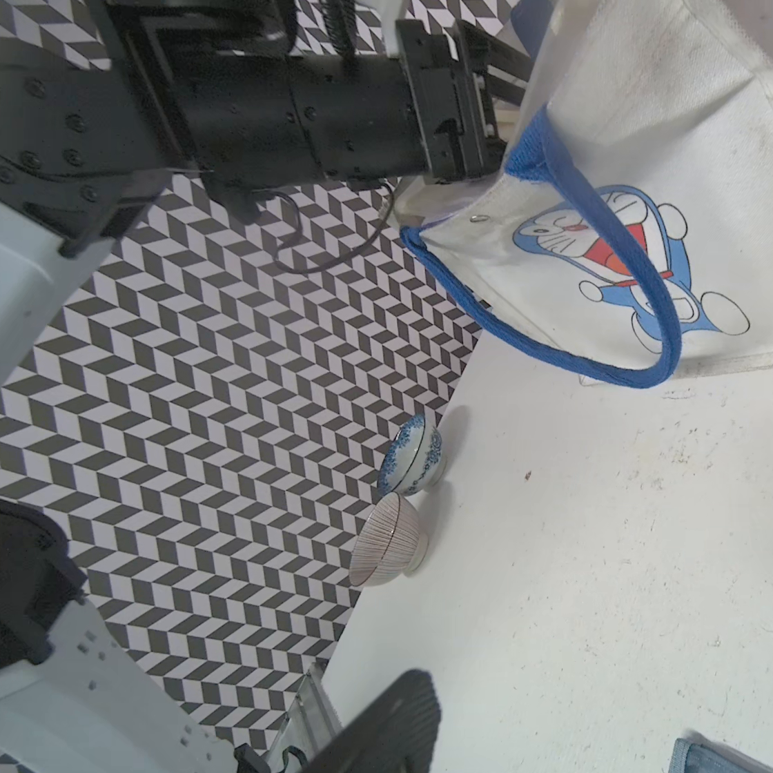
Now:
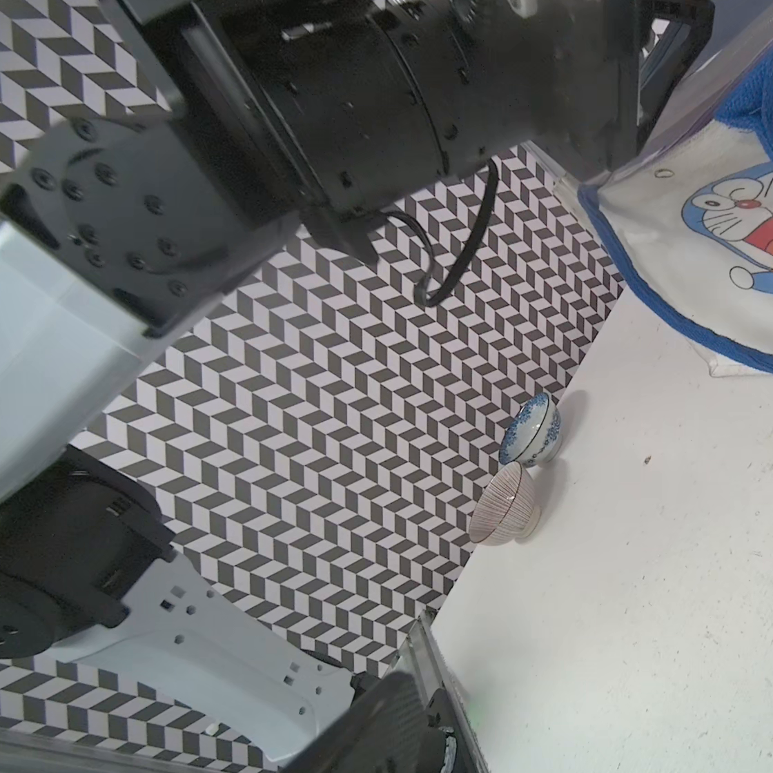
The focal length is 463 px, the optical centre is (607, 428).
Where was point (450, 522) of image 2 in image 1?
[332, 564]
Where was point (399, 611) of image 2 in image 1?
[284, 670]
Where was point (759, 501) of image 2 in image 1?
[626, 508]
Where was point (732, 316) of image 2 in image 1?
[589, 329]
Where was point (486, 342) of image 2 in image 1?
[351, 365]
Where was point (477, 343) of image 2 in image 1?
[340, 366]
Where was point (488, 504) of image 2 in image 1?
[369, 540]
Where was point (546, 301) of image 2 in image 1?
[417, 313]
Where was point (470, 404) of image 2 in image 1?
[340, 434]
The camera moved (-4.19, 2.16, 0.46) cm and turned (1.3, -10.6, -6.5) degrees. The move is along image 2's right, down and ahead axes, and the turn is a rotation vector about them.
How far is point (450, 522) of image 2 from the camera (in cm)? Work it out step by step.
Match in image 1: (332, 564)
Lens distortion: small
Without the rotation = (332, 564) rotated by (-1.3, 10.6, 6.5) degrees = (424, 538)
Shift in x = 424 − 450 = -26 px
Pixels from centre = 424 − 607 = -183 px
Depth = (focal length × move right − pixels from centre × move ahead) ÷ shift = (463 × (-4.19) − (-183) × 0.46) ÷ (-26) = (-1939.97 − (-84.18)) ÷ (-26) = -1855.79 ÷ (-26) = 71.4 cm
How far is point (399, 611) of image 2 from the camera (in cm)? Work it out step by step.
Match in image 1: (284, 670)
Lens distortion: small, but non-square pixels can throw off triangulation
Depth ≈ 69.5 cm
